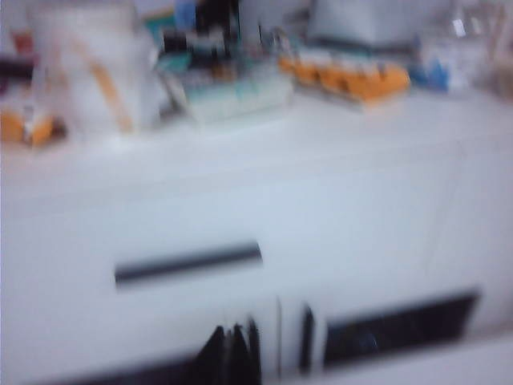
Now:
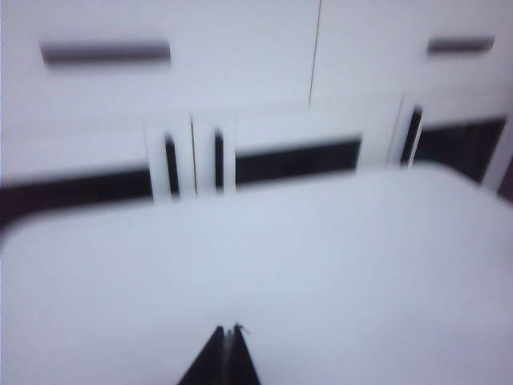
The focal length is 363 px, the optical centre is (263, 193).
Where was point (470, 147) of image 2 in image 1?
out of view
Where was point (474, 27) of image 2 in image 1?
out of view
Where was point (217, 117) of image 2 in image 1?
[308, 295]
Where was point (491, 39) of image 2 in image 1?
out of view
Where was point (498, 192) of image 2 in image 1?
out of view
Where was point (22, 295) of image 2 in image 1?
out of view
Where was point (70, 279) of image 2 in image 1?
out of view
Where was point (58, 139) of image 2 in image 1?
[133, 337]
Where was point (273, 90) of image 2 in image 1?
[378, 264]
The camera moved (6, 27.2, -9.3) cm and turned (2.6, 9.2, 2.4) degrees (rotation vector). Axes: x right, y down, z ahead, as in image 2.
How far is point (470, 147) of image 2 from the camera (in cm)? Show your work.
In image 1: out of view, so can't triangulate
Estimated depth ≈ 85.0 cm
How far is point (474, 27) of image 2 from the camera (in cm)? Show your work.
In image 1: out of view, so can't triangulate
Estimated depth ≈ 66.9 cm
